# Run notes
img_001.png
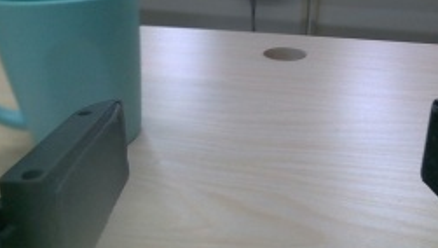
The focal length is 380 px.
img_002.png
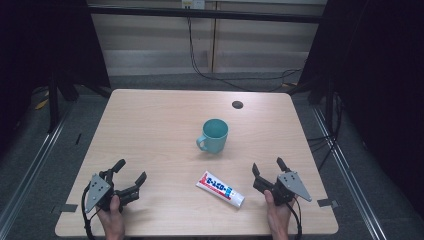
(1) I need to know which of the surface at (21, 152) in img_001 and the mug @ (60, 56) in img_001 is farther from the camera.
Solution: surface at (21, 152) in img_001
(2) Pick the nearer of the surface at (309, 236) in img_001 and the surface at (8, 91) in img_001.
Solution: surface at (309, 236) in img_001
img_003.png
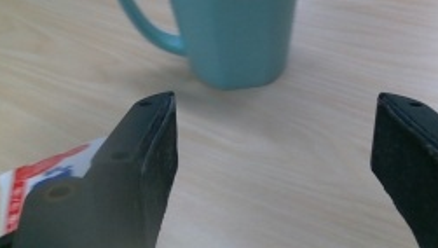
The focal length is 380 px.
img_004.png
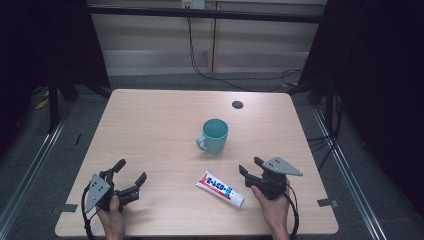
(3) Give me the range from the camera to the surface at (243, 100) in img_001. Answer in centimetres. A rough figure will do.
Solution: 32
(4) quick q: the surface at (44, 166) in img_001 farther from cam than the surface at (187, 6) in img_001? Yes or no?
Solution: no
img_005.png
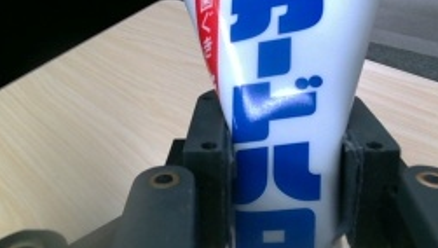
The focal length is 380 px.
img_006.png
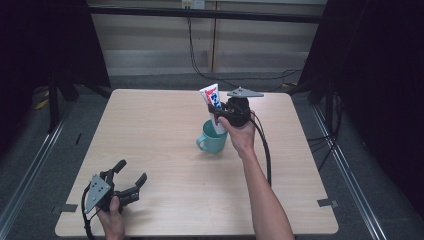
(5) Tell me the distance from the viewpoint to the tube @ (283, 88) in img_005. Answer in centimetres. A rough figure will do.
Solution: 8
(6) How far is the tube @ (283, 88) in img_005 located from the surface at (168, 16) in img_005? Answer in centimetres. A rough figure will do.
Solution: 50
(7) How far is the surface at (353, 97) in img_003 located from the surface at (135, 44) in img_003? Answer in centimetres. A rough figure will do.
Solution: 17
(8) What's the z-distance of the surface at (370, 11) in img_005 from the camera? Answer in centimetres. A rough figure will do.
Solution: 7
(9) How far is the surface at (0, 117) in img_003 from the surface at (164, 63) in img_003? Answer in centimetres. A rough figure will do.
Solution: 11
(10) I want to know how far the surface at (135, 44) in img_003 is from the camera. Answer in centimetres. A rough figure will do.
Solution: 31
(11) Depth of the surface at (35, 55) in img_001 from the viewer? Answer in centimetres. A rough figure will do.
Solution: 21
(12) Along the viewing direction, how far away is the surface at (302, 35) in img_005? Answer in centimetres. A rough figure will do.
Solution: 7
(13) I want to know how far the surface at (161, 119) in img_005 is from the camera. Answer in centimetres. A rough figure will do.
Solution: 38
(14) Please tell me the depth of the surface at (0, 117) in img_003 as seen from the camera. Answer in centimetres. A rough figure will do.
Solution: 26
